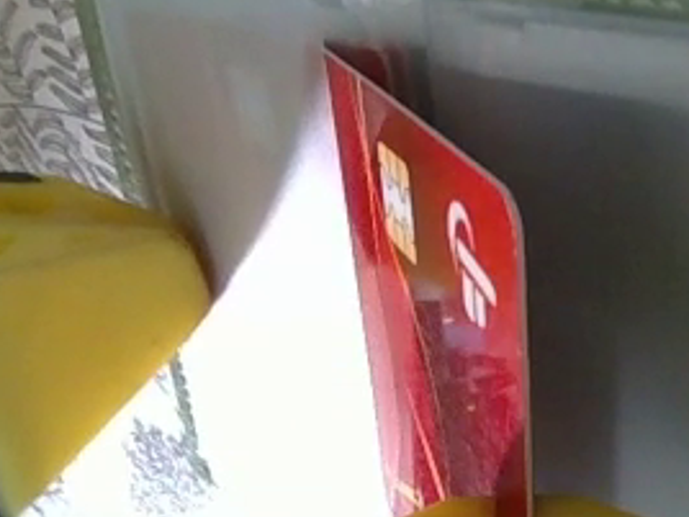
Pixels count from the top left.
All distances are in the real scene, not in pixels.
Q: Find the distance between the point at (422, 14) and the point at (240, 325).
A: ~3.0 in.
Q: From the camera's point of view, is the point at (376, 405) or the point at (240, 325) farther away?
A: The point at (240, 325).
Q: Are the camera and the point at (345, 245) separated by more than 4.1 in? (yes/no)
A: Yes.
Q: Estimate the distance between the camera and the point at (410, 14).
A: ~4.3 in.
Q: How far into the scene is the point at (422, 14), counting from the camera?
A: ~4.2 in.
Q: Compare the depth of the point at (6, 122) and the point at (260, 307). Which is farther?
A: The point at (6, 122).
